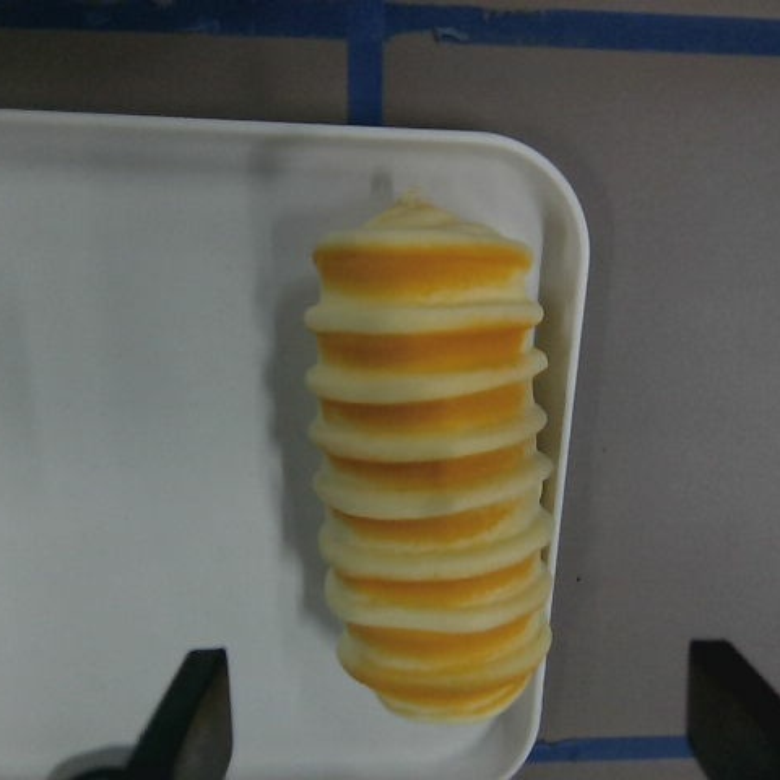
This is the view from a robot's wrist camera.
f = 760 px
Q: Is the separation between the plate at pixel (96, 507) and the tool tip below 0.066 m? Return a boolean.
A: False
